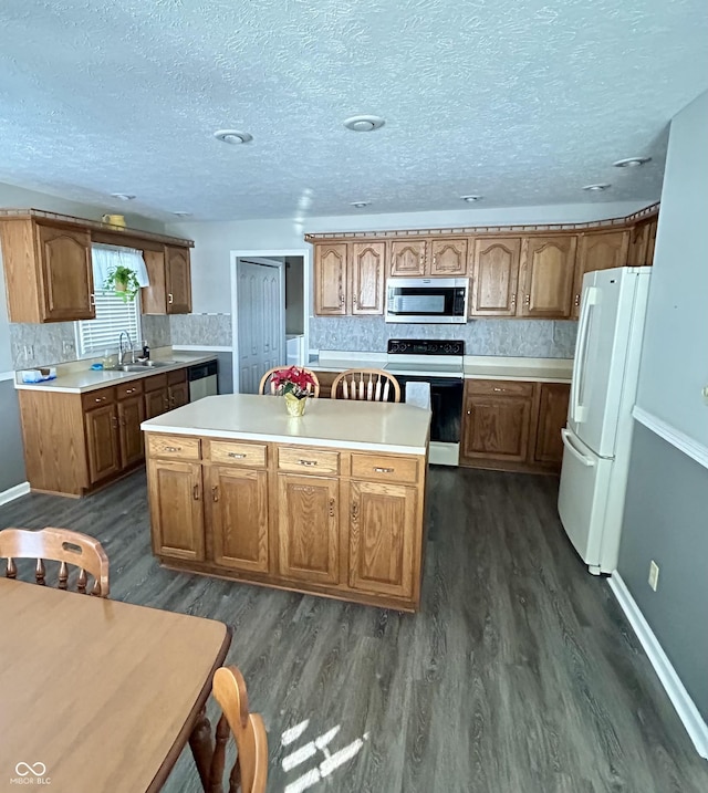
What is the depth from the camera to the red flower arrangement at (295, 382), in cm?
271.9
